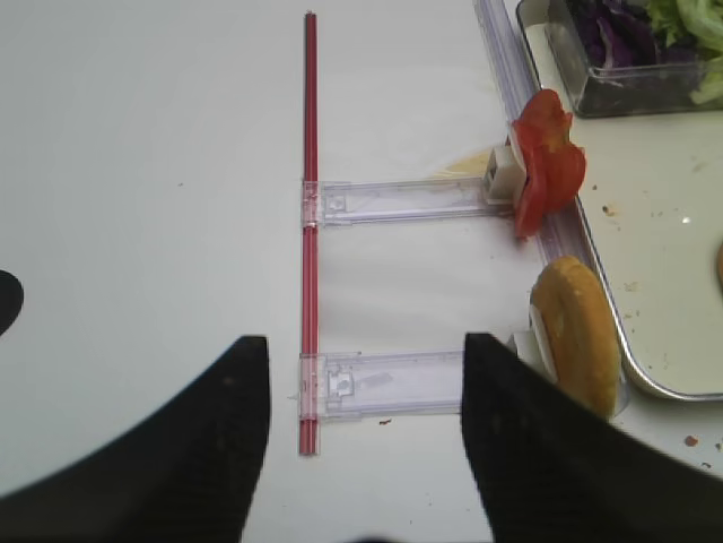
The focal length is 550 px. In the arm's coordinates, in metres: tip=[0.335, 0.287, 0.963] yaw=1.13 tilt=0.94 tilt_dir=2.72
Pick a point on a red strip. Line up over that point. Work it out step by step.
Red strip: pixel (310, 251)
Where the gripper would land: (372, 510)
Offset right in the image ≈ -0.040 m
Offset up in the image ≈ 0.162 m
Image right, in the arm's axes = (cos(yaw), sin(yaw)) = (cos(1.13), sin(1.13)) = (0.427, 0.904)
Image up, in the arm's axes = (-sin(yaw), cos(yaw)) = (-0.904, 0.427)
Move = offset right · image right + offset up · image up = -0.040 · (0.427, 0.904) + 0.162 · (-0.904, 0.427) = (-0.164, 0.033) m
Goal = tip + move = (0.335, 0.287) + (-0.164, 0.033) = (0.171, 0.320) m
Distance to move = √((-0.164)² + 0.033²) = 0.167 m
Lined up before the move (within 0.02 m)? 0.167 ≥ 0.02, so no
